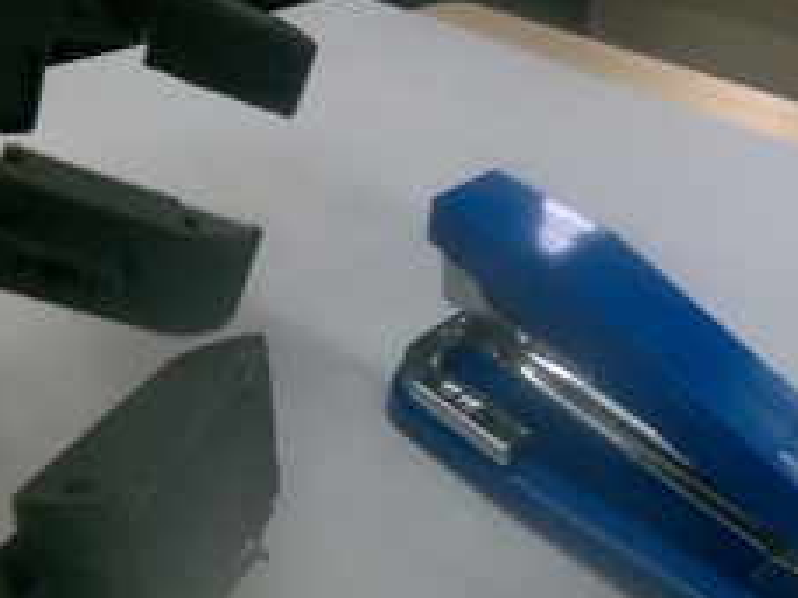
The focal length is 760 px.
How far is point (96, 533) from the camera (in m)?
0.061
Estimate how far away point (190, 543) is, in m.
0.074
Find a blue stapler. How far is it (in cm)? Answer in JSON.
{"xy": [582, 393], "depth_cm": 17.7}
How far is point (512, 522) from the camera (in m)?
0.181
